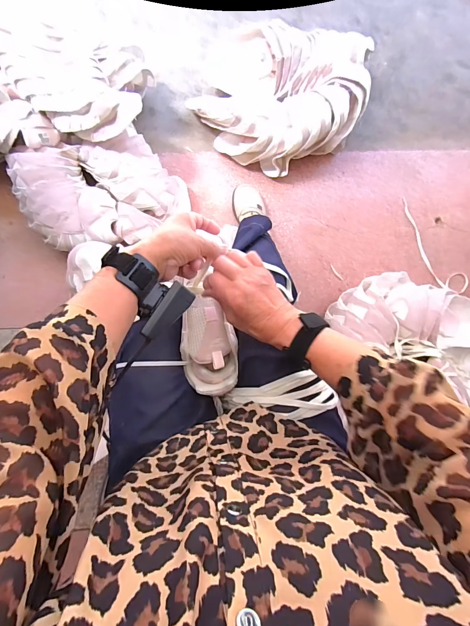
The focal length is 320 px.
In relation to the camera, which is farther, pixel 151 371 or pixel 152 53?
pixel 152 53

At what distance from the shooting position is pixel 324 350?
328mm

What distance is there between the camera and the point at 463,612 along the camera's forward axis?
0.528 feet

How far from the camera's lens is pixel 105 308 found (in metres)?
0.278

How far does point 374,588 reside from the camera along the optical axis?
0.172m

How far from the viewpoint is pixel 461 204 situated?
0.963 metres

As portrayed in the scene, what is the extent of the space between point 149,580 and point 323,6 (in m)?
1.498

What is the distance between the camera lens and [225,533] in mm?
208

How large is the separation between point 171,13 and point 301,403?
1.351 m

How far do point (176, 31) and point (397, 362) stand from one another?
4.224 ft

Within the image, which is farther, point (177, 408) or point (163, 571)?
point (177, 408)

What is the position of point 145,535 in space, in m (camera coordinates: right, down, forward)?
(-0.062, 0.156, 0.223)

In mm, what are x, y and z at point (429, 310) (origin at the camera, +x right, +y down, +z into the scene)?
(473, -6, 772)

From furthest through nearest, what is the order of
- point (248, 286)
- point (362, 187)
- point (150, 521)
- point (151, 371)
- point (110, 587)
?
point (362, 187)
point (151, 371)
point (248, 286)
point (150, 521)
point (110, 587)

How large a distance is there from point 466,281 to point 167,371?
93.2 centimetres

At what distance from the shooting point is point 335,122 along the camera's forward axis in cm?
81.4

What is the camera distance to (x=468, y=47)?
3.419 feet

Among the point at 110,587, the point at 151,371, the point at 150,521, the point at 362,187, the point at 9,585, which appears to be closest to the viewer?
the point at 9,585

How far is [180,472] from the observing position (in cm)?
32.0

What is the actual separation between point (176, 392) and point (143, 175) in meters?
0.592

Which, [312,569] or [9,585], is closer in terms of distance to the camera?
[9,585]

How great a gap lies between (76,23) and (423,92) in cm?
112.7

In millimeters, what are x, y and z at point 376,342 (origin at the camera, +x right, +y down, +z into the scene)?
(347, 72, 777)
